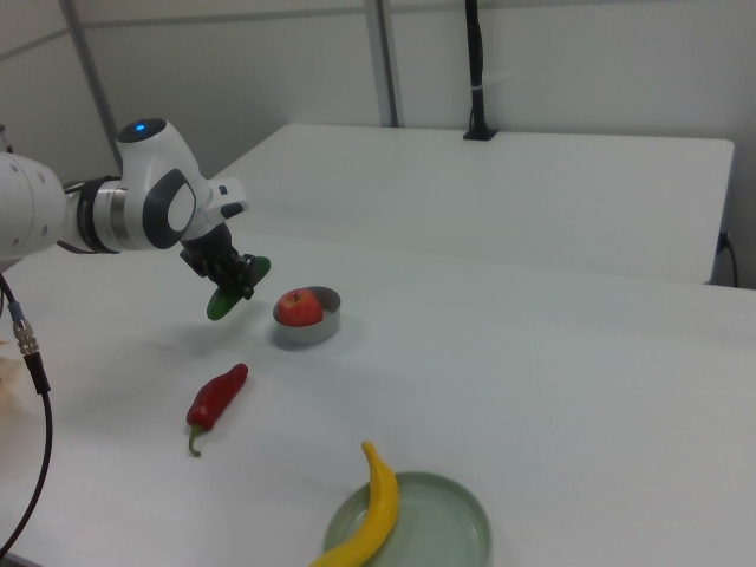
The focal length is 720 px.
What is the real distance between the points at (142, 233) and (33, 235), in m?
0.215
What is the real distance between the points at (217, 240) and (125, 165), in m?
0.200
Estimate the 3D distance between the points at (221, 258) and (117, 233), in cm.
22.3
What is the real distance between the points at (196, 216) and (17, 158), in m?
0.343
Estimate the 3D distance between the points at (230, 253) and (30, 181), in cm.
44.4
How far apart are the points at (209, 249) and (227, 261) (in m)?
0.046
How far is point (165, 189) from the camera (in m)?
0.944
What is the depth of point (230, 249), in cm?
113.5
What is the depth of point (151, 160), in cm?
94.8
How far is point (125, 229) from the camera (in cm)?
93.3
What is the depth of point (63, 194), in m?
0.754
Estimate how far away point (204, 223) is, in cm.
106.3
